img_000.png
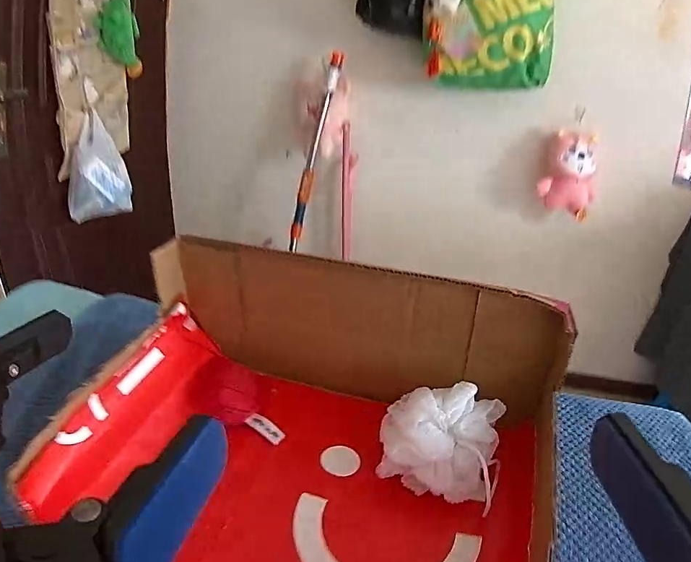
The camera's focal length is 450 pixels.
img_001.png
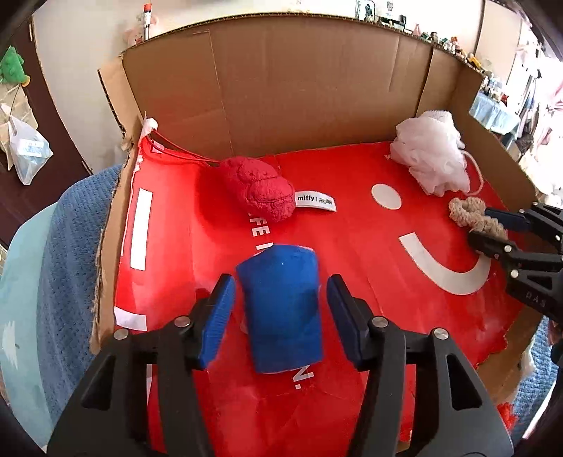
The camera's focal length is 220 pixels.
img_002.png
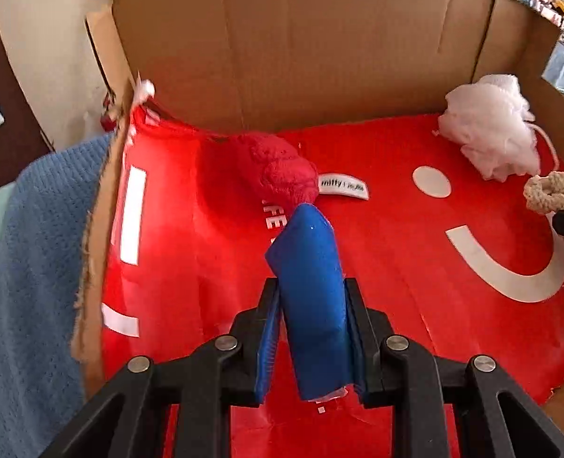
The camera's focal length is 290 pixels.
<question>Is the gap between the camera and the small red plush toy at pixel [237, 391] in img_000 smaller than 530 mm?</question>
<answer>yep</answer>
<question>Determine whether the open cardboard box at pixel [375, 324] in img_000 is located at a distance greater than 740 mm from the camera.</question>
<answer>nope</answer>
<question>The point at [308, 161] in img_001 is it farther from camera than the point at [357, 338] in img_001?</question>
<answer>yep</answer>
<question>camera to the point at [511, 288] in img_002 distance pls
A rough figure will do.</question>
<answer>139 mm</answer>
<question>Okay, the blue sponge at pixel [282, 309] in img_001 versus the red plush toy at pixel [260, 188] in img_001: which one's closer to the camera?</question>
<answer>the blue sponge</answer>
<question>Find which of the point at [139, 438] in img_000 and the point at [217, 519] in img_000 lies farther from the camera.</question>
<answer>the point at [139, 438] in img_000</answer>
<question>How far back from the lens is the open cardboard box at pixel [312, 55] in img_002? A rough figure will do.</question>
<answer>169 mm</answer>
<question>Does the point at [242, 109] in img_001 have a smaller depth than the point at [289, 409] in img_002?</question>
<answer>nope</answer>
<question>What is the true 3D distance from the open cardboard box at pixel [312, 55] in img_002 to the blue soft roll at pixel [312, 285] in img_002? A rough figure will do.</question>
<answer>152 mm</answer>
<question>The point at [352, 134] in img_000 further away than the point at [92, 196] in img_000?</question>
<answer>yep</answer>
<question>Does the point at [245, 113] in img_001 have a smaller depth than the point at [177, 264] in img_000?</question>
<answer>yep</answer>
